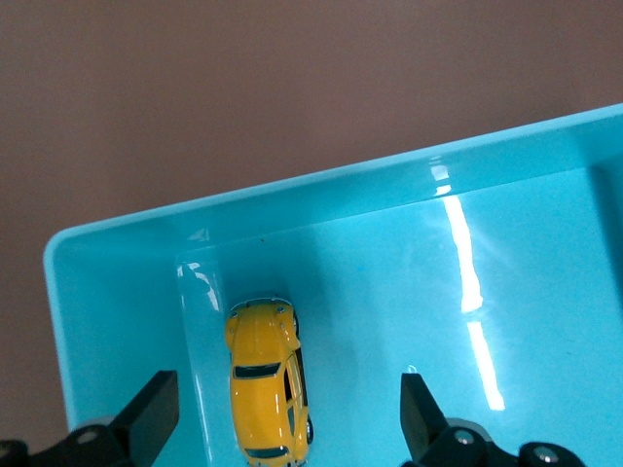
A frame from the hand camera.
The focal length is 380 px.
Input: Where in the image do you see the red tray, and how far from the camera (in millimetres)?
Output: This photo doesn't show any red tray.
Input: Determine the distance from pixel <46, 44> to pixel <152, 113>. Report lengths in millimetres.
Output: 103 mm
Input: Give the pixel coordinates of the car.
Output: <268, 377>
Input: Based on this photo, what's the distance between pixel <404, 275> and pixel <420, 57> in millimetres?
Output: 144 mm
